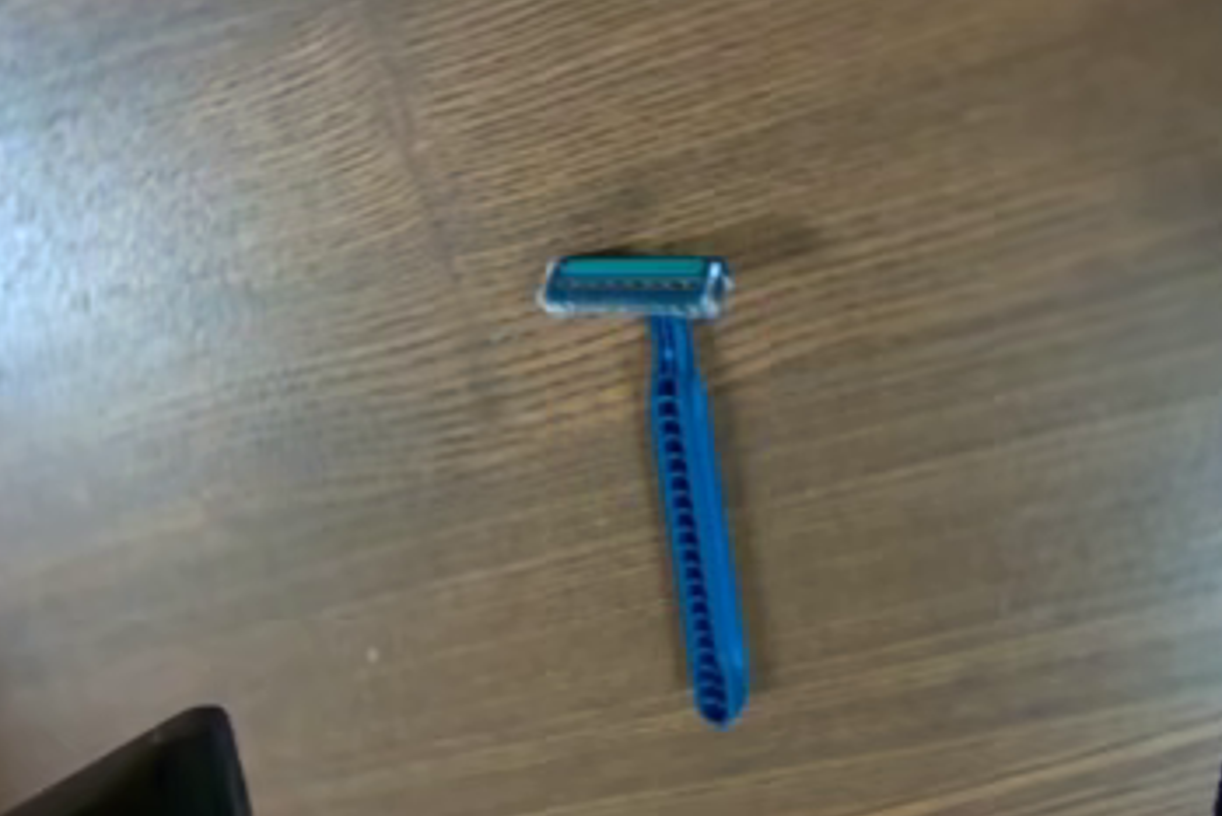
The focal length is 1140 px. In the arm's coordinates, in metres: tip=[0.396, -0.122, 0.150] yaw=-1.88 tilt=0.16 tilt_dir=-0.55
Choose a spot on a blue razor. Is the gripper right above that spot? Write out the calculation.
Blue razor: at (674, 288)
Spot straight below the gripper: (737, 311)
Error right in the image ≈ -0.013 m
Error up in the image ≈ 0.008 m
Image right, in the arm's axes = (cos(yaw), sin(yaw)) = (cos(-1.88), sin(-1.88)) = (-0.304, -0.953)
Image up, in the arm's axes = (-sin(yaw), cos(yaw)) = (0.953, -0.304)
Move = error right × image right + error up × image up = -0.013 × (-0.304, -0.953) + 0.008 × (0.953, -0.304) = (0.012, 0.010) m
New position = tip + move = (0.396, -0.122) + (0.012, 0.010) = (0.408, -0.112) m
Distance to move = √(0.012² + 0.010²) = 0.016 m
Lined up (within 0.02 m)? 0.016 < 0.02, so yes
